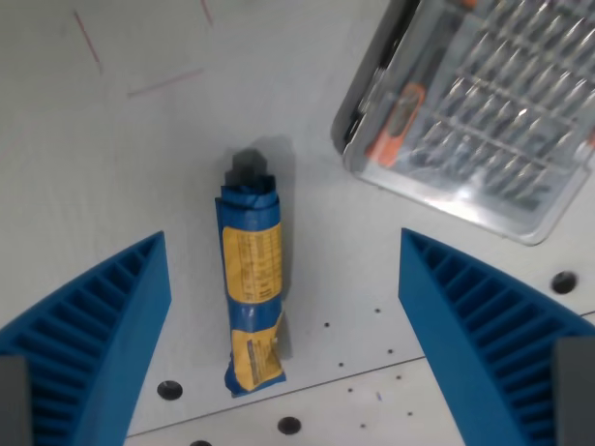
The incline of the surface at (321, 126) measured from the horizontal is 0 degrees.
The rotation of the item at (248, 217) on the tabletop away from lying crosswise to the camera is 90 degrees.
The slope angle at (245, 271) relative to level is 19 degrees.
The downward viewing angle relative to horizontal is 64 degrees.
